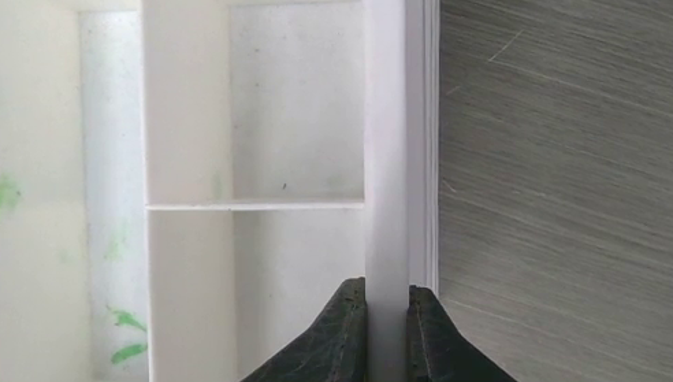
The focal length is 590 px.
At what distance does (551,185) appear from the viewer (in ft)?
1.21

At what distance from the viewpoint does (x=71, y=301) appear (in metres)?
0.20

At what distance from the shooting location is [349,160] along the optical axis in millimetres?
183

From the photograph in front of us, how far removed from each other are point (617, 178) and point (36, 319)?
323 millimetres

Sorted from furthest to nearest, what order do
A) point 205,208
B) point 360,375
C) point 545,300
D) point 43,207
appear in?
point 545,300, point 43,207, point 205,208, point 360,375

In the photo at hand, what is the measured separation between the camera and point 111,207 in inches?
8.11

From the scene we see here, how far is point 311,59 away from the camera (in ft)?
0.62

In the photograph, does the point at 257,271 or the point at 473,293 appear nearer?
the point at 257,271

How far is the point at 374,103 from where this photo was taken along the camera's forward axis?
11.9 cm

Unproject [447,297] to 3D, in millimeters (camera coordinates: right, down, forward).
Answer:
(74, 70, 382)

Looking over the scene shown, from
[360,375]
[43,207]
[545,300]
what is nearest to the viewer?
[360,375]

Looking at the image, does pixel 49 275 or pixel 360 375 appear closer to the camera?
pixel 360 375

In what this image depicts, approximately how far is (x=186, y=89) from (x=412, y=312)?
0.10 metres

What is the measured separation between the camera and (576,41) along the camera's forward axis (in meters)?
0.36

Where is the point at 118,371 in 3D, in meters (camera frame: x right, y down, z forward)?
(-0.075, 0.063, 0.209)

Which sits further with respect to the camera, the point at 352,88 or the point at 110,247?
the point at 110,247

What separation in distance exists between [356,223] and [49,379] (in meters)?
0.11

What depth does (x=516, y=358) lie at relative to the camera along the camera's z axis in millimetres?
373

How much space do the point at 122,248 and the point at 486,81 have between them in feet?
0.84

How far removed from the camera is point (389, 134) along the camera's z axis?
11.9cm

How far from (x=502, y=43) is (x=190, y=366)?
0.28 metres

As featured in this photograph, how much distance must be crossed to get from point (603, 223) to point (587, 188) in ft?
0.08

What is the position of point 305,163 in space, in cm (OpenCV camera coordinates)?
(-0.9, -0.8, 18.8)
